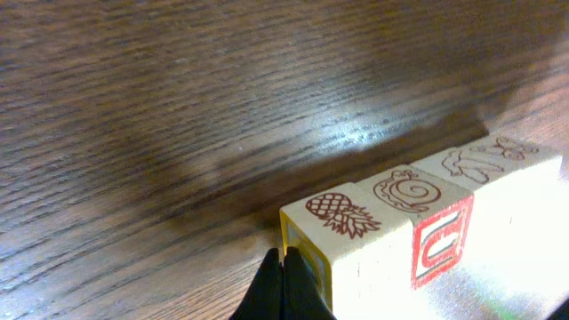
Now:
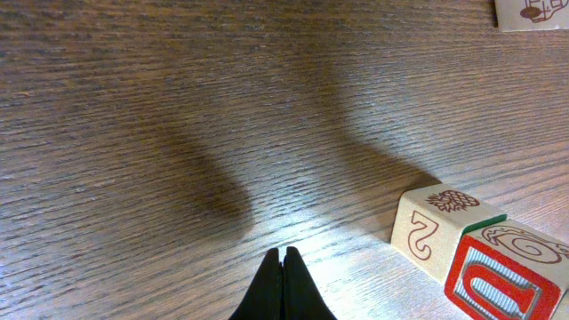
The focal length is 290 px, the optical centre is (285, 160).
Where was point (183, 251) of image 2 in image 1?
out of view
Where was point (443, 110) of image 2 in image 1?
[307, 16]
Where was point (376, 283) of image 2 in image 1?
hidden
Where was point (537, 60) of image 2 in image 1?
out of view
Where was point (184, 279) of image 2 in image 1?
out of view
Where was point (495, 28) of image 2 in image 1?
out of view
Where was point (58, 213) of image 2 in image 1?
out of view
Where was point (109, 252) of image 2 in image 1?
out of view
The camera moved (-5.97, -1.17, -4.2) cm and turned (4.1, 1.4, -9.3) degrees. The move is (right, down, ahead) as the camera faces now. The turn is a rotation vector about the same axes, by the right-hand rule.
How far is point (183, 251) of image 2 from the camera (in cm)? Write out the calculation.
Same point in image 1: out of view, so can't triangulate
Depth ≈ 9.5 cm
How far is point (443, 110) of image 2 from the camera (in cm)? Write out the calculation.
Same point in image 1: (307, 16)
Lens distortion: small
Corrected for the turn = (307, 16) rotated by (-4.1, -1.4, 9.3) degrees = (320, 46)
Disparity in x = 320 - 443 = -123 px
Pixels from centre = 320 - 285 = 35 px
Depth = (focal length · move right - pixels from centre · move ahead) / disparity = (290 · (-5.97) - 35 · (-4.2)) / (-123) = (-1731.3 - (-147)) / (-123) = -1584.3 / (-123) = 12.9 cm
